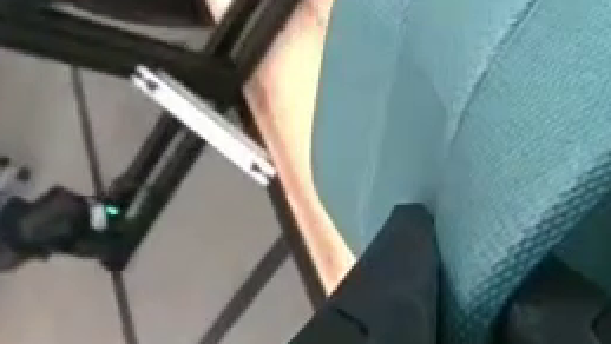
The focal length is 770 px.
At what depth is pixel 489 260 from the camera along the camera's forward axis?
8.4 centimetres

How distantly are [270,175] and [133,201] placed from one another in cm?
24.2

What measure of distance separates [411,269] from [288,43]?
63.8 cm

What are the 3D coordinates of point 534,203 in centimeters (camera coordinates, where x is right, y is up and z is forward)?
(2.4, -0.3, 8.0)

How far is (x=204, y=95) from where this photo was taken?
29.29 inches

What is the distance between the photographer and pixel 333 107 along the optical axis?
13.6 cm

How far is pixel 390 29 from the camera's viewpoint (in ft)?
0.390

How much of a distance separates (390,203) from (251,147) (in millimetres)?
592

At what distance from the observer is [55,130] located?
372.6 centimetres

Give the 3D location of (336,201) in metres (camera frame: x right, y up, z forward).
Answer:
(0.006, -0.005, 0.139)

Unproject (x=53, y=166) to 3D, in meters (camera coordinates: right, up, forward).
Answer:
(-1.140, 0.036, 3.665)

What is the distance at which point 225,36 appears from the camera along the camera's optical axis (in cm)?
76.8

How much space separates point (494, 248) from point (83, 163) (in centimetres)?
342.2

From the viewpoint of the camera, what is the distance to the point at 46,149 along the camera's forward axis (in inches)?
148.10

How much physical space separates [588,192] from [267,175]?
2.046 feet

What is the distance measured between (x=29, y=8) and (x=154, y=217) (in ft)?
0.975

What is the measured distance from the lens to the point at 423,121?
10.6 centimetres

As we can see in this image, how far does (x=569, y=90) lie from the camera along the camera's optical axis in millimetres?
81
